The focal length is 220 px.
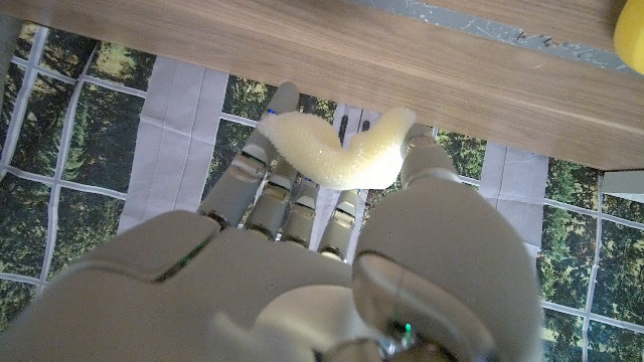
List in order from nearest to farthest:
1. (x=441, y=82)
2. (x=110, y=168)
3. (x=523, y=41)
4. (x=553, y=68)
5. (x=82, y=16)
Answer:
(x=523, y=41) → (x=553, y=68) → (x=441, y=82) → (x=82, y=16) → (x=110, y=168)

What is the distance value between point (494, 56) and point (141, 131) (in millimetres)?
602

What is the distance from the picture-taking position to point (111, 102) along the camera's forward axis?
17.94 inches

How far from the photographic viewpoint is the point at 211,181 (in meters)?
0.468

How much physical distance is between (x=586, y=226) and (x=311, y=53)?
25.82 inches

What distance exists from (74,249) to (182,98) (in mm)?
361

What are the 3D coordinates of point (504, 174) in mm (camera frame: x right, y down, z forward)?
(385, -29, 481)

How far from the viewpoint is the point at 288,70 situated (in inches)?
15.15

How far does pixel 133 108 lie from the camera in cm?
45.7

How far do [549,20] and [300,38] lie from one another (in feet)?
0.809

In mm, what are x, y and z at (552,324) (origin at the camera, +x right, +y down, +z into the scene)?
(474, 262, 467)

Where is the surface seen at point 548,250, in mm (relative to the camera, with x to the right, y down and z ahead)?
(475, 122, 476)

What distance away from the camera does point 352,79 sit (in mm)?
359

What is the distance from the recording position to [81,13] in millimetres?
365

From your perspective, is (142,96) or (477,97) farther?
(142,96)

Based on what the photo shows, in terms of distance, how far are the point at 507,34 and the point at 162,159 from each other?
0.575 m

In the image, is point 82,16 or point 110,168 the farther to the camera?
point 110,168

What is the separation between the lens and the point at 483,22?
200 mm

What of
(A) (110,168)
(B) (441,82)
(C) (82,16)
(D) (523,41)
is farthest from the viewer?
(A) (110,168)

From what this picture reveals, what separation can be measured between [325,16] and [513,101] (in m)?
0.276

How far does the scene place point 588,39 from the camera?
0.632 ft

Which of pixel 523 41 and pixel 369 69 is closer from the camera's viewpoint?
pixel 523 41

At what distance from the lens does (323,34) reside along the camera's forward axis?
0.269 meters
